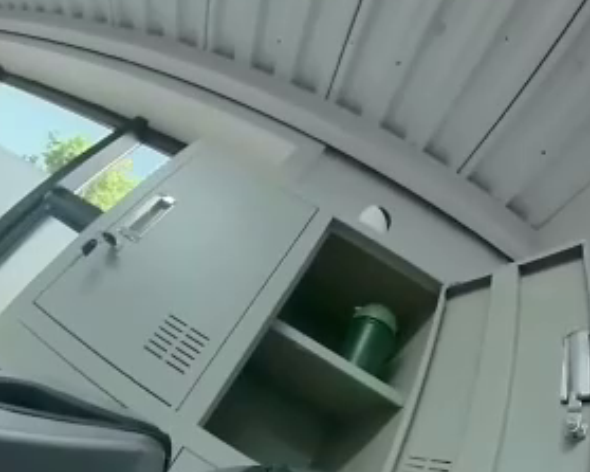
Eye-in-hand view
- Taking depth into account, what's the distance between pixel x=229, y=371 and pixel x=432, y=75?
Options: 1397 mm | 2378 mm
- 1397 mm
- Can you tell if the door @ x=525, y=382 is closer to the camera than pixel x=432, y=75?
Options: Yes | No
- Yes
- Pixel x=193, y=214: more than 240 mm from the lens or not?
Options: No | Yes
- Yes
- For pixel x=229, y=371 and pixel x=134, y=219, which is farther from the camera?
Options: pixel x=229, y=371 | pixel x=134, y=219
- pixel x=134, y=219
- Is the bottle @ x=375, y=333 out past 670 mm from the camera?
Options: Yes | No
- No
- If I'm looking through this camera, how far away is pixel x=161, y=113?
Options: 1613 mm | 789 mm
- 1613 mm
